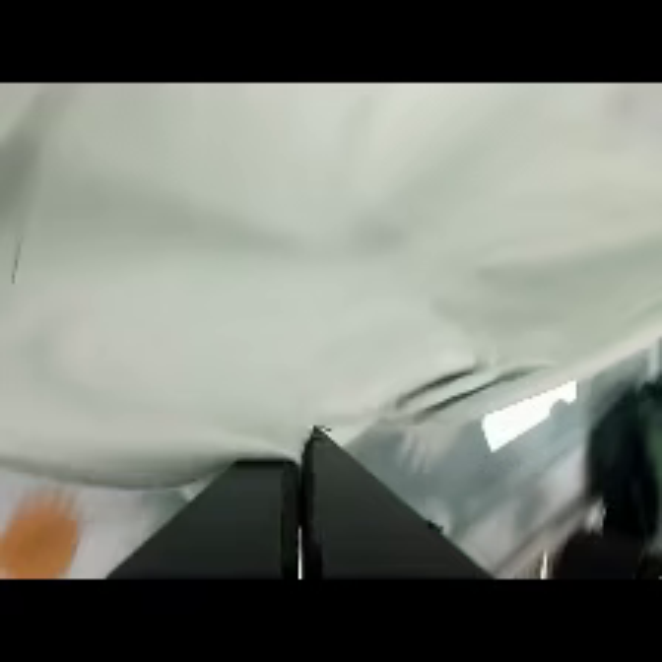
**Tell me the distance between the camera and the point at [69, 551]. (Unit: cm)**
29.9 cm

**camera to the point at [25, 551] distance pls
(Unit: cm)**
29.1 cm

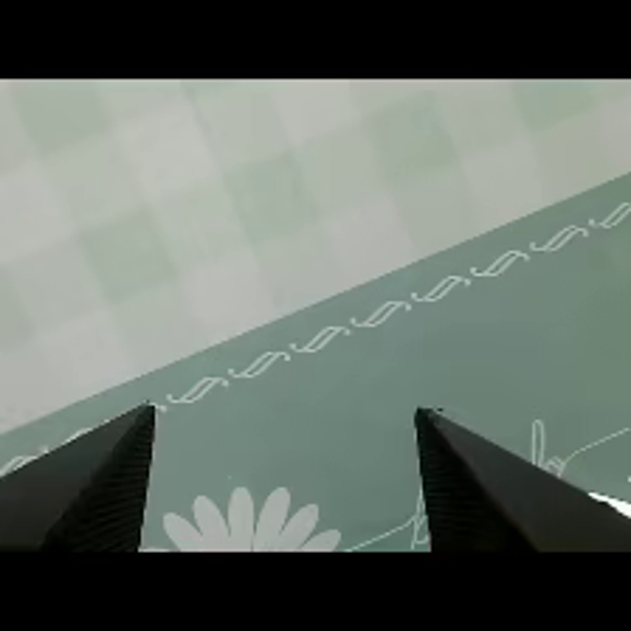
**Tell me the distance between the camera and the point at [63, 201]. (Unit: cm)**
32.9 cm

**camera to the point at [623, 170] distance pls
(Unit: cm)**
36.0 cm

